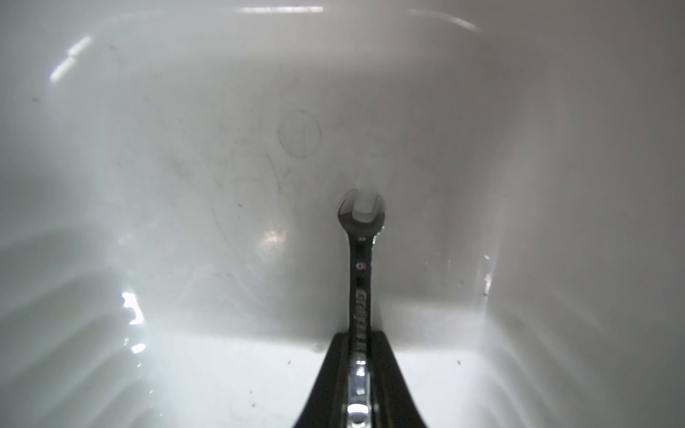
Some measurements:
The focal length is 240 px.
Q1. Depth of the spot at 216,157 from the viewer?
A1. Roughly 6.3 centimeters

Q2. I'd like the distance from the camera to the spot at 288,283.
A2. Roughly 7.8 centimeters

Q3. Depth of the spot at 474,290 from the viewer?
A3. Roughly 8.0 centimeters

